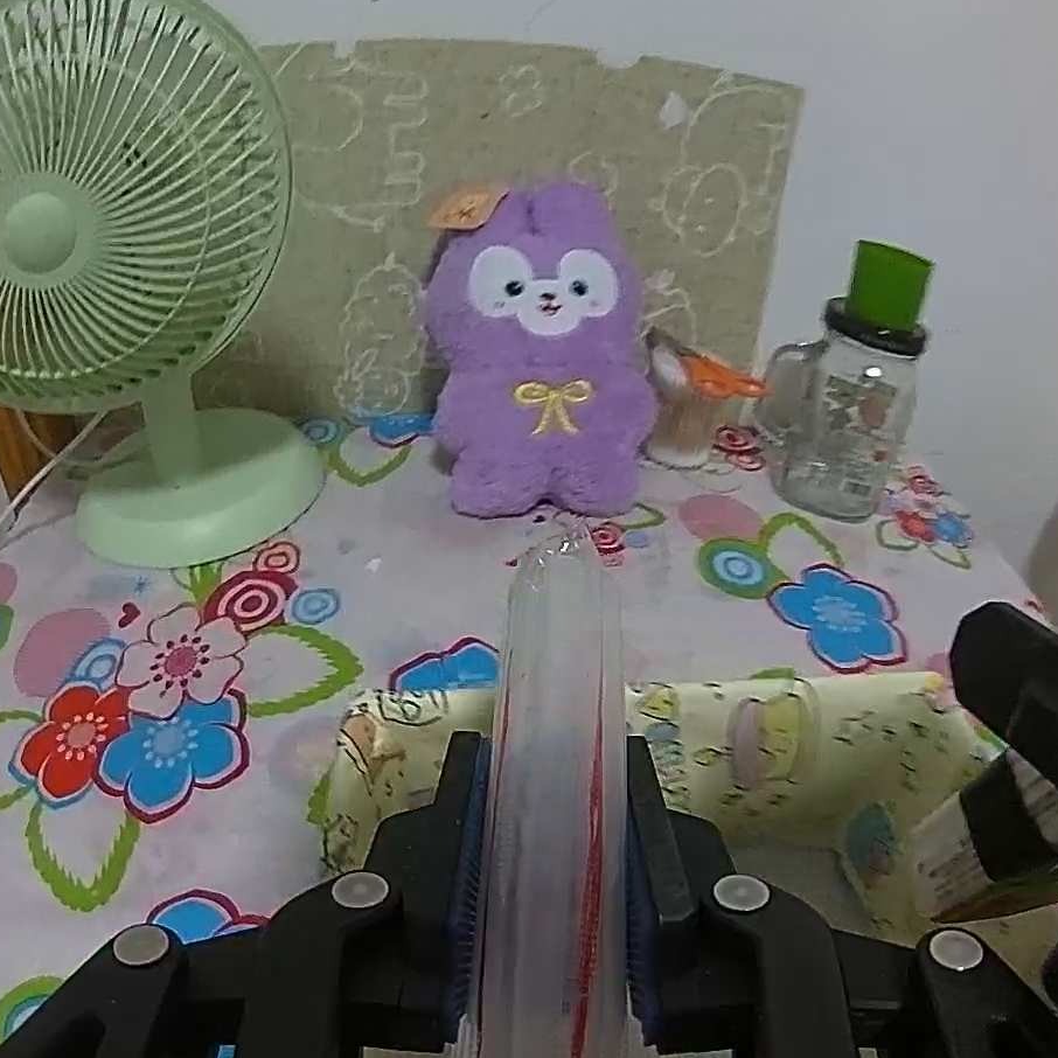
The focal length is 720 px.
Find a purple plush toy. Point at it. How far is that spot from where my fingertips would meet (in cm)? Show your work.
Where the fingertips would meet: pixel (537, 755), depth ≈ 13.1 cm
Purple plush toy: pixel (535, 303), depth ≈ 40.5 cm
Forward = object depth - fingertip depth = 40.5 - 13.1 = 27.4 cm
Right of the fingertips ≈ -0.2 cm
Down from the fingertips ≈ -19.1 cm
Straight-line distance = √(forward² + right² + down²) = √(27.4² + (-0.2)² + (-19.1)²) = 33.4 cm
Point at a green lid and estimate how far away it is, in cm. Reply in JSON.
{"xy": [885, 277], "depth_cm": 37.6}
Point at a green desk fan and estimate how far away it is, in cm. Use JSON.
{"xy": [81, 176], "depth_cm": 21.2}
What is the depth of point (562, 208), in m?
0.428
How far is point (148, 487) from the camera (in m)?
0.404
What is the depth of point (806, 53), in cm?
39.1
